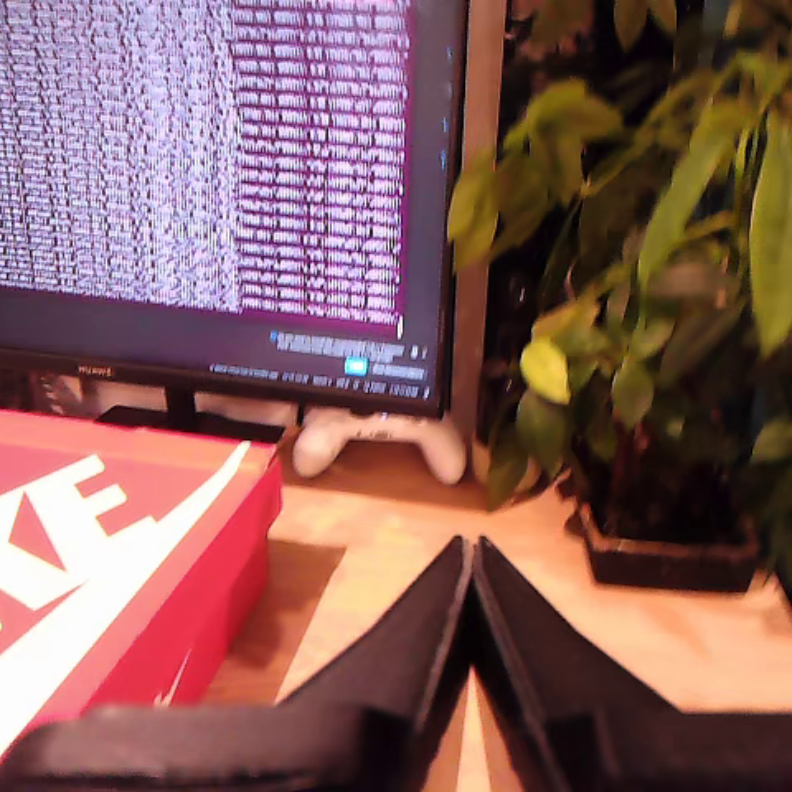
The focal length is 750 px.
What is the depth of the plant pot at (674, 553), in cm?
53.8
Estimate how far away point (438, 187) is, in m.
0.49
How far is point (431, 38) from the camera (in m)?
0.46
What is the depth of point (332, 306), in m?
0.54
